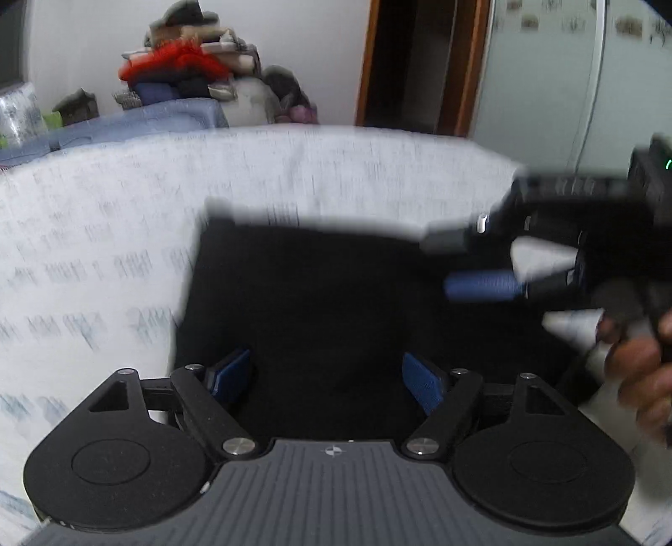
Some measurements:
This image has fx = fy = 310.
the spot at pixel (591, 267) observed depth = 144 mm
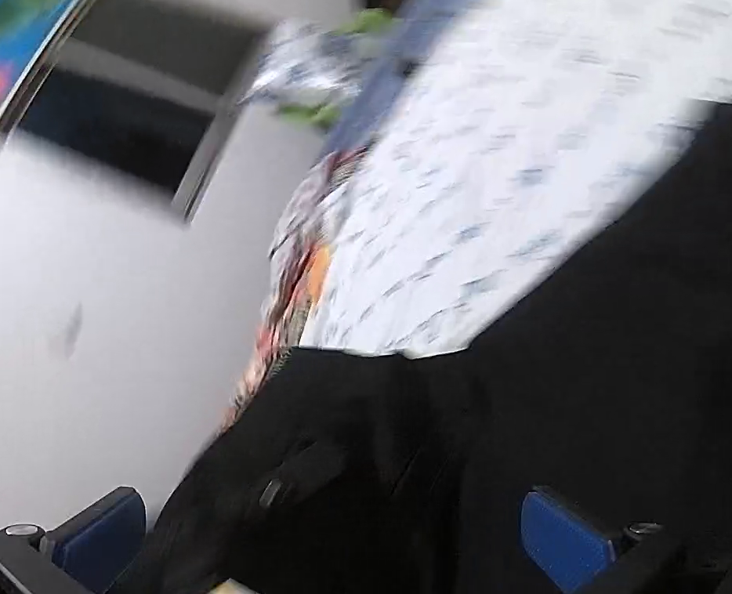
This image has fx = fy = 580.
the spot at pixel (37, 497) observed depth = 1894 mm
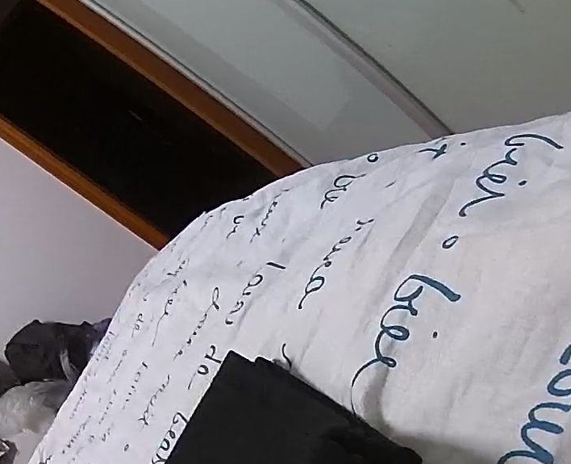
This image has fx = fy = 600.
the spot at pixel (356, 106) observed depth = 936 mm
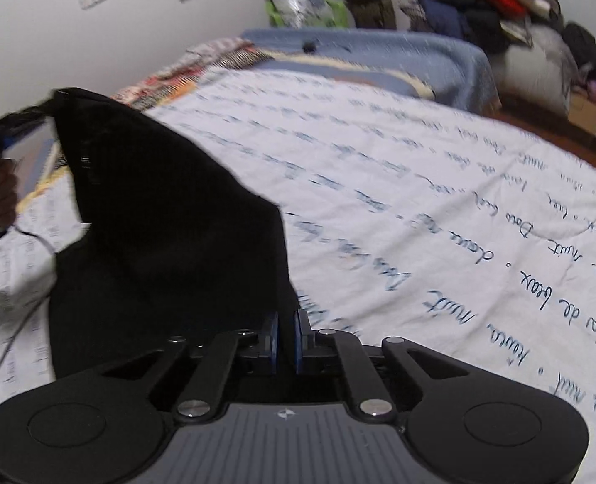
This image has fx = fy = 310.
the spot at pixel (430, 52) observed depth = 752 mm
